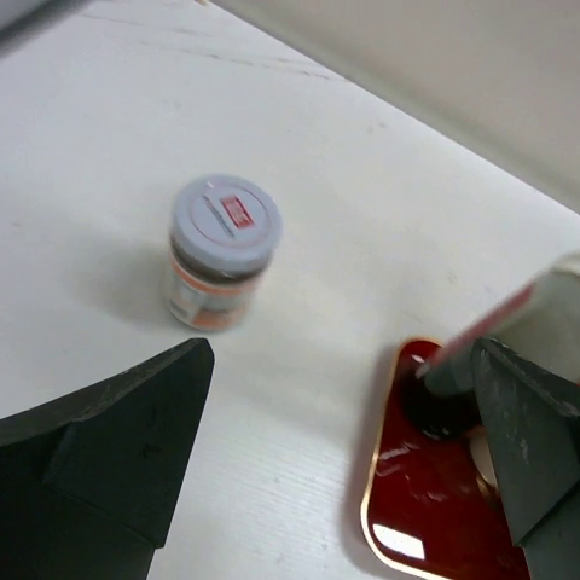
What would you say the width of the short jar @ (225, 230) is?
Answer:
5.5 cm
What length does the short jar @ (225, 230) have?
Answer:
10.3 cm
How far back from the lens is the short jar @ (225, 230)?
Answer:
26.3 cm
